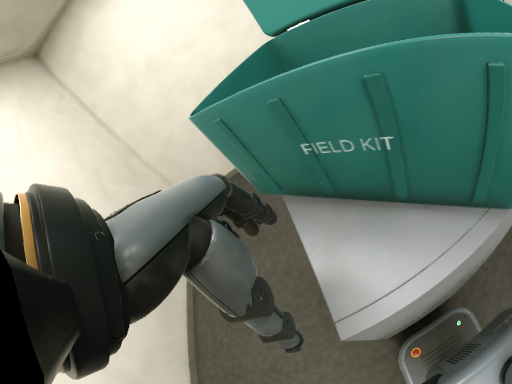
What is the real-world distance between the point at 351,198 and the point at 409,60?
0.678 feet

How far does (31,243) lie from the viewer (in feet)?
0.091

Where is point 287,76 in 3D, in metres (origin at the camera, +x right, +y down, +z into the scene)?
(0.028, -0.101, 0.167)

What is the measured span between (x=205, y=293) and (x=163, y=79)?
2.518m

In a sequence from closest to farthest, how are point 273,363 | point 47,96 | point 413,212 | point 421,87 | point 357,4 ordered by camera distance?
point 421,87
point 413,212
point 357,4
point 273,363
point 47,96

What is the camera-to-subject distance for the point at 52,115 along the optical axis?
1.382m

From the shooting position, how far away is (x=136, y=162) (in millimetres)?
2400

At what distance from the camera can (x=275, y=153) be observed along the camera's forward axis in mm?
278

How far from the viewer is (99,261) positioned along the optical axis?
0.043 m

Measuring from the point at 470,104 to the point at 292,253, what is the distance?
5.359 ft

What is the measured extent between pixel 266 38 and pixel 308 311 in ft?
8.484

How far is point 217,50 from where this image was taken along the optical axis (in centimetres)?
192.5

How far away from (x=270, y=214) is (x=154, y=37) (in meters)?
2.490

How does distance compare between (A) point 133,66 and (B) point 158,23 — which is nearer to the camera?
(B) point 158,23

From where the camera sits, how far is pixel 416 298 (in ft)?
0.517

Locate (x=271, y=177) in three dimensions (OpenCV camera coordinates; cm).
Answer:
(2.5, -2.3, 33.6)

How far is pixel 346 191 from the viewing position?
0.271 meters

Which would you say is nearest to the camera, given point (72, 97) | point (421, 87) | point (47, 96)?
point (421, 87)

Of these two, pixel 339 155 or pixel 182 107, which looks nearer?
pixel 339 155

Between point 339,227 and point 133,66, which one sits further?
point 133,66

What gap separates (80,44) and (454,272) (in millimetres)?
3142

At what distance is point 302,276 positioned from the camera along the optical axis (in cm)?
144.4

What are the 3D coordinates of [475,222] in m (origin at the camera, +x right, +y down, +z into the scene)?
(0.252, 0.035, 0.150)
